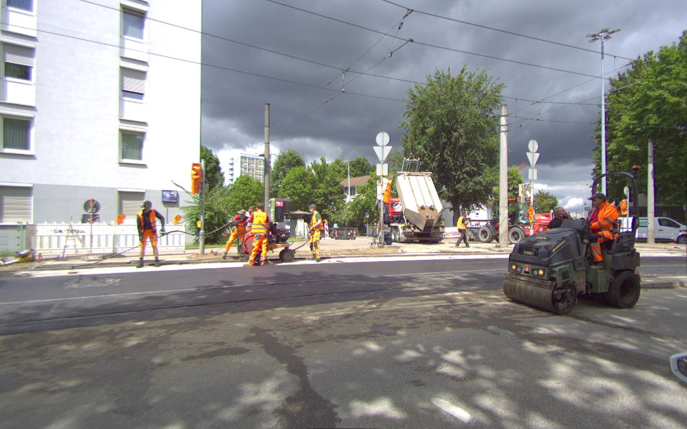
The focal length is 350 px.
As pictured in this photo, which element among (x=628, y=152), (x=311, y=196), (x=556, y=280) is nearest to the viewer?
(x=556, y=280)

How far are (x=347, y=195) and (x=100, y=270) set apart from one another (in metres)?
48.1

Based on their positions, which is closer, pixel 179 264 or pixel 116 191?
pixel 179 264

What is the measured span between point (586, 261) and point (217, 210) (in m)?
13.9

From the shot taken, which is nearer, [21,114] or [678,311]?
[678,311]

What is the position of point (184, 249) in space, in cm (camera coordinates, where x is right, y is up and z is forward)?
(-605, -116, 1317)

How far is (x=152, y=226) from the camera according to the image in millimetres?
9775

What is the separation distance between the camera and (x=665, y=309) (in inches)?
233

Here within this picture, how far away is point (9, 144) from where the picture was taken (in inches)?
568

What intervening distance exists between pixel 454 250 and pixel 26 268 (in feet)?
44.7

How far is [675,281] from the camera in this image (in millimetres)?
8357

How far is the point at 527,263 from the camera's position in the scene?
5.87m

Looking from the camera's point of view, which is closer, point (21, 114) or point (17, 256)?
point (17, 256)

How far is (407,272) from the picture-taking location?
9.01 metres

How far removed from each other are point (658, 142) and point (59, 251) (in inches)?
1486

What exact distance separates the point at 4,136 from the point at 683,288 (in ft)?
74.5

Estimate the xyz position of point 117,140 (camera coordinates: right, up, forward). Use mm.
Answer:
(-10492, 3370, 16166)

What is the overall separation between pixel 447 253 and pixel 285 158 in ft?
189

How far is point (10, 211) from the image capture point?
46.7 feet

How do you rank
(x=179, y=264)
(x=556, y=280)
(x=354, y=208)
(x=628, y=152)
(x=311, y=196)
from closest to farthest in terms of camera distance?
(x=556, y=280)
(x=179, y=264)
(x=628, y=152)
(x=354, y=208)
(x=311, y=196)

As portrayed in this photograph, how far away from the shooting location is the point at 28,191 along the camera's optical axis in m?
14.5

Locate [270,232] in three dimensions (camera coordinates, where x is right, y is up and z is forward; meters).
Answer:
(-2.43, -0.46, 11.30)

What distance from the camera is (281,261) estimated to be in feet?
35.7
